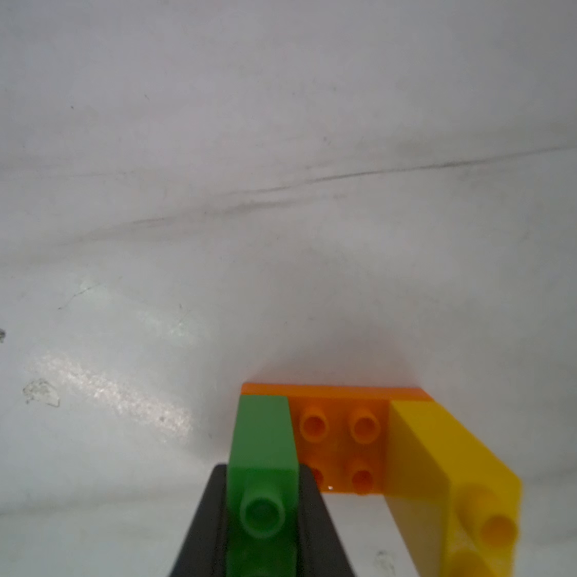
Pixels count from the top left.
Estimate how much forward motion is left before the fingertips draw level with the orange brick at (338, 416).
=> 1.6 cm
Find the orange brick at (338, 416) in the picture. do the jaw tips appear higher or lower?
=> lower
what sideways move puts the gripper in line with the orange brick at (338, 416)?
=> right by 2.3 cm
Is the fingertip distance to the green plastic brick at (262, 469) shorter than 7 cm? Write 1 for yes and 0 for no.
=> 1
